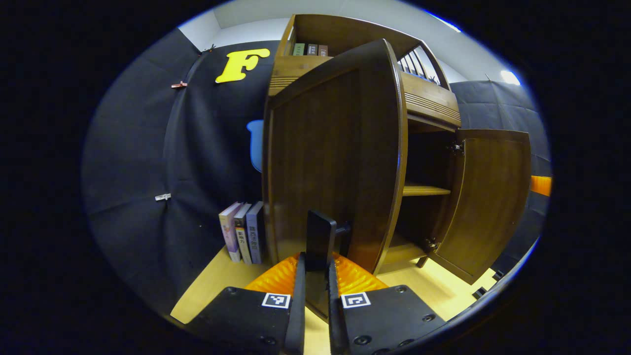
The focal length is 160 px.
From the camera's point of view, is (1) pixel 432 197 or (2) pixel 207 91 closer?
(1) pixel 432 197

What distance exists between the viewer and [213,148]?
660 millimetres

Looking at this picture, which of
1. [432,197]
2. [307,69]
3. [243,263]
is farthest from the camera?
[243,263]

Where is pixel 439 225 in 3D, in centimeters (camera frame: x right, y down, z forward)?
(42.8, 17.6, 39.0)

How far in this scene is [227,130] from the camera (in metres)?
0.66

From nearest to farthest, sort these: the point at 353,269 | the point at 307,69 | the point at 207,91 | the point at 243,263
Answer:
the point at 353,269 → the point at 307,69 → the point at 243,263 → the point at 207,91

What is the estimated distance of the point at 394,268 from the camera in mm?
454

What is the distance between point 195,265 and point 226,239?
0.60 m

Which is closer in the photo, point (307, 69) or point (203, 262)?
point (307, 69)

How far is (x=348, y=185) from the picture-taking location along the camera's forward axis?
0.516ft

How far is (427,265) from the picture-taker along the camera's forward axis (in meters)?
0.43

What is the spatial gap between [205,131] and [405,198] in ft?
3.43

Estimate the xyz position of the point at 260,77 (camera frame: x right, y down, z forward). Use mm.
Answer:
(-284, -616, 628)

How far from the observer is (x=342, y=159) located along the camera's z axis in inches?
6.64

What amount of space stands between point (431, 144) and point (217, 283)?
0.95 m

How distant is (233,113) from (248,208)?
0.53m

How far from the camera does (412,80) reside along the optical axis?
29.0 cm

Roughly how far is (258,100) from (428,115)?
2.359 feet

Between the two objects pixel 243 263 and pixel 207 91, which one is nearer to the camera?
pixel 243 263

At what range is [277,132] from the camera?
297 millimetres

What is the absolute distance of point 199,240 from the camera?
705 mm

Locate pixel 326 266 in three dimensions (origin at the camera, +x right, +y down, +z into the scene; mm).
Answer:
(9, 75, 103)

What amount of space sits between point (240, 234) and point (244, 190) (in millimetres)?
312
